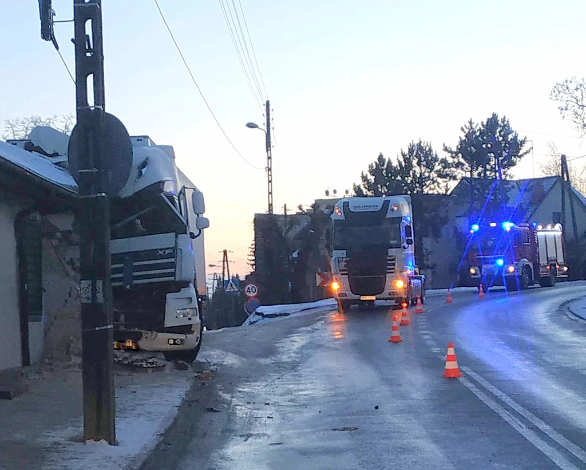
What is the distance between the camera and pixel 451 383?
39.0 ft

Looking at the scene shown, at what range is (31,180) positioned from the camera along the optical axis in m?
11.5

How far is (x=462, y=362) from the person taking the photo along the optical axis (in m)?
14.2

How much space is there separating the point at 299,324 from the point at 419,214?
36.7 m

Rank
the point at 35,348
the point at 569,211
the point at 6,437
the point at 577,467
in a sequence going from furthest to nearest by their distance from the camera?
the point at 569,211, the point at 35,348, the point at 6,437, the point at 577,467

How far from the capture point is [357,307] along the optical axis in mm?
30516

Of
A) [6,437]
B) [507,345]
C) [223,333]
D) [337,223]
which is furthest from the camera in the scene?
[337,223]

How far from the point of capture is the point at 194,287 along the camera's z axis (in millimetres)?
14227

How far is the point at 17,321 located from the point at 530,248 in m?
30.8

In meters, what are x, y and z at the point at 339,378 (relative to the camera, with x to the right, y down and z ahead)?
(0.72, 2.21, 12.88)

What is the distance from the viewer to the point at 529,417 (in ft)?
30.3

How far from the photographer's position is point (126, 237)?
43.9 ft

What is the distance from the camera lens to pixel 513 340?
57.6 ft

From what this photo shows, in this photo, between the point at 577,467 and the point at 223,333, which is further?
the point at 223,333

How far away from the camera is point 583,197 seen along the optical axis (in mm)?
73812

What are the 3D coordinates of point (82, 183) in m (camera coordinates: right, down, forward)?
(-2.04, -0.50, 8.09)

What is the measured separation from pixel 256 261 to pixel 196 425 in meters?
44.9

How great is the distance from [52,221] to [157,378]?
3363 mm

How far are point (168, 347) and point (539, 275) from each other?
2959 centimetres

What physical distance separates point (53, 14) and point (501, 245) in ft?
102

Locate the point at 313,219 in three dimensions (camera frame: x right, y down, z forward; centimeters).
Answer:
(130, -99, 5331)

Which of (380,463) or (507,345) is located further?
(507,345)

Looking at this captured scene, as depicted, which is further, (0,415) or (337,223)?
(337,223)
